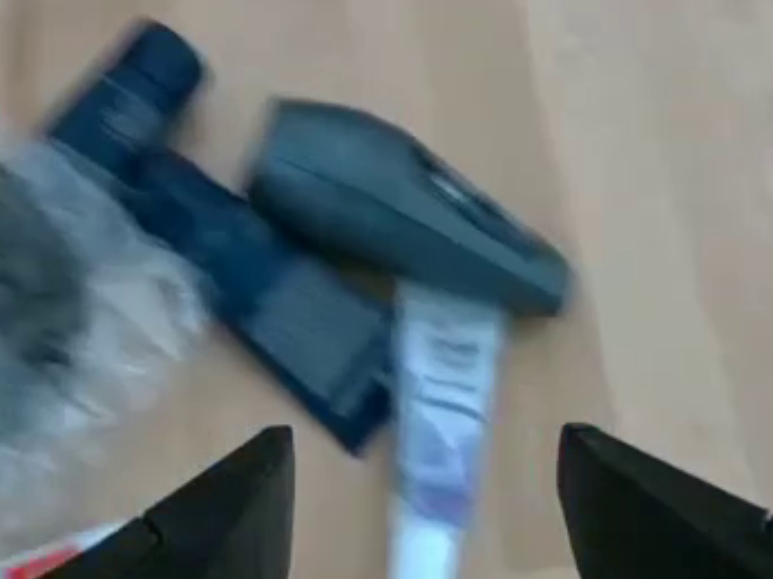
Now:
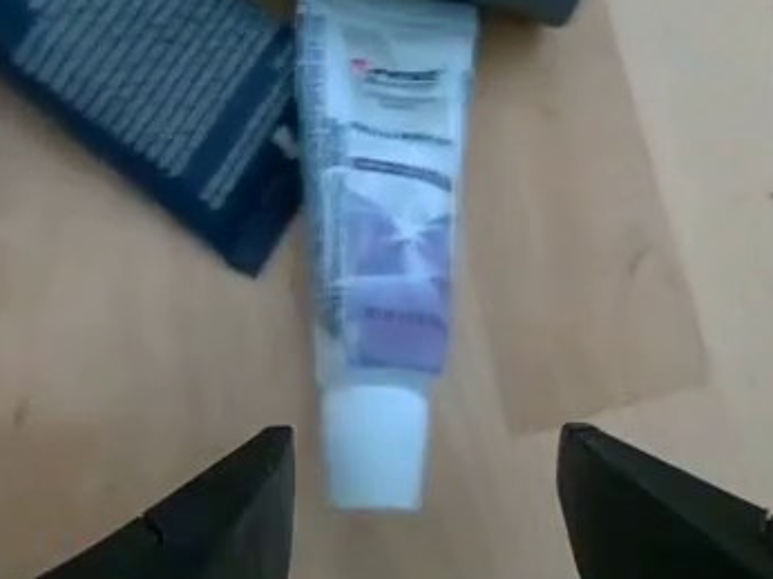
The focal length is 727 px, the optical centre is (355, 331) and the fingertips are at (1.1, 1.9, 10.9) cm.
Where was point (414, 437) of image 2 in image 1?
[446, 562]
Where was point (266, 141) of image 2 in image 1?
[372, 380]
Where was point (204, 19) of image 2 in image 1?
[345, 309]
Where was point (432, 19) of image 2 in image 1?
[475, 313]
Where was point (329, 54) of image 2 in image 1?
[414, 331]
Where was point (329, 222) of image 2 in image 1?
[404, 431]
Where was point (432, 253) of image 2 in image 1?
[463, 457]
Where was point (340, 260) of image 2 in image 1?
[408, 454]
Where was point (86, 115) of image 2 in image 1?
[280, 363]
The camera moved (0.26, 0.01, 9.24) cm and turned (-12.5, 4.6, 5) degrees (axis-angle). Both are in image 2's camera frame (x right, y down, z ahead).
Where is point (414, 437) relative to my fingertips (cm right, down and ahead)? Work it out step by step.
In image 1: (446, 562)
Lens distortion: small
With the camera's turn undone = (446, 562) rotated by (12.5, -4.6, -5) degrees = (397, 390)
Disparity in y = 390 - 437 = -47 px
Pixels from centre = 390 - 331 = 59 px
Depth = (focal length * move down - pixels from centre * move ahead) / disparity = (727 * 0.01 - 59 * 9.24) / (-47) = (7.27 - 545.16) / (-47) = -537.89 / (-47) = 11.4 cm
Right of the camera = (x - centre x) * depth / focal length = (414 - 355) * 11.4 / 727 = 0.9 cm
Down from the camera = (y - centre y) * depth / focal length = (437 - 331) * 11.4 / 727 = 1.7 cm
Offset = (right, down, depth) - fingertips = (0.9, 1.7, 11.4) - (1.1, 1.9, 10.9) = (-0.2, -0.2, 0.5) cm
Between the fingers? maybe
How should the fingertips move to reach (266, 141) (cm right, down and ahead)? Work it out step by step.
In image 1: (372, 380)
Lens distortion: small
With the camera's turn undone = (372, 380) rotated by (12.5, -4.6, -5) degrees = (311, 221)
Disparity in y = 221 - 141 = 80 px
Pixels from centre = 221 - 331 = -110 px
Depth = (focal length * move down - pixels from centre * move ahead) / disparity = (727 * 0.01 - (-110) * 9.24) / 80 = (7.27 - (-1016.4)) / 80 = 1023.67 / 80 = 12.8 cm
Right of the camera = (x - centre x) * depth / focal length = (266 - 355) * 12.8 / 727 = -1.6 cm
Down from the camera = (y - centre y) * depth / focal length = (141 - 331) * 12.8 / 727 = -3.3 cm
Offset = (right, down, depth) - fingertips = (-1.6, -3.3, 12.8) - (1.1, 1.9, 10.9) = (-2.7, -5.2, 1.9) cm
Between the fingers? no
